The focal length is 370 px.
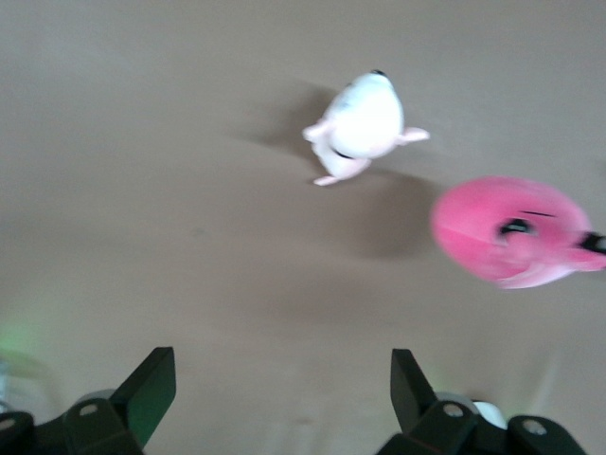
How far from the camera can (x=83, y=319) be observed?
64.3 cm

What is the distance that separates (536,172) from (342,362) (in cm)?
52.8

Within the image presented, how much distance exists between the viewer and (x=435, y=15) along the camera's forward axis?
1.967 ft

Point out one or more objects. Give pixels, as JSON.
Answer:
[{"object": "toy", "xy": [507, 227]}]

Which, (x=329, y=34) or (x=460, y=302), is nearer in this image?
(x=329, y=34)

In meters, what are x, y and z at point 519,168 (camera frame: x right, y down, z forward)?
(0.403, -0.120, 0.688)

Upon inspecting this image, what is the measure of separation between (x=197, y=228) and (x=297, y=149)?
219 millimetres

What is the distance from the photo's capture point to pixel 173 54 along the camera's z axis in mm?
560

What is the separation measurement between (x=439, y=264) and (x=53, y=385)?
755 millimetres

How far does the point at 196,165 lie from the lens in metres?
0.605

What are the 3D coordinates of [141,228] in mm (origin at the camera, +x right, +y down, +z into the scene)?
(-278, -5, 618)

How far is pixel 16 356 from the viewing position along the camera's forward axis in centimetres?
64.2

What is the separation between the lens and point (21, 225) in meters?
0.590

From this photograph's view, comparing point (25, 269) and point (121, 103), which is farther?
point (25, 269)

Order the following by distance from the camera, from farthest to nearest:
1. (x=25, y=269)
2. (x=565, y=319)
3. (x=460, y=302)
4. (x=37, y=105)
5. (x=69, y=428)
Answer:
1. (x=565, y=319)
2. (x=460, y=302)
3. (x=25, y=269)
4. (x=37, y=105)
5. (x=69, y=428)

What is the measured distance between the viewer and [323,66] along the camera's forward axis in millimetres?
595

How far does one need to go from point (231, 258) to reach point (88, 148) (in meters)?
0.287

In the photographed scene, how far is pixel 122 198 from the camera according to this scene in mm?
601
